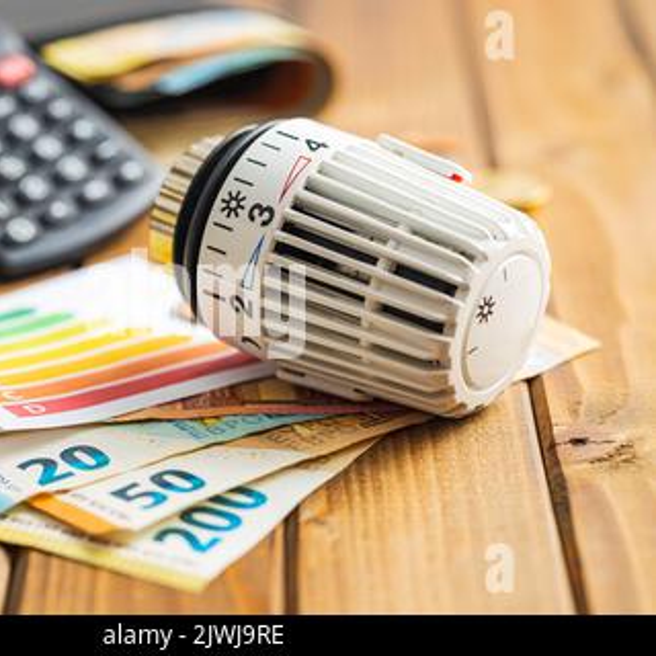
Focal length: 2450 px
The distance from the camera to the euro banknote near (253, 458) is 21 inches.
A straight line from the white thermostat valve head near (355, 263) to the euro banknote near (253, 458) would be 2 inches long.
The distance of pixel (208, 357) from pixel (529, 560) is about 4 inches.
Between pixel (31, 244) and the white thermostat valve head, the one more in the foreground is the white thermostat valve head.
